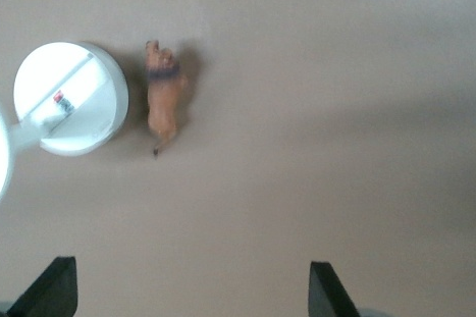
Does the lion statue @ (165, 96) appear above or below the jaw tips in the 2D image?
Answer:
Above
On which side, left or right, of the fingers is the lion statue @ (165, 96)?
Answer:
Left
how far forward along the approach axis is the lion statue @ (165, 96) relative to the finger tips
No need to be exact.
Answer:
About 23 centimeters
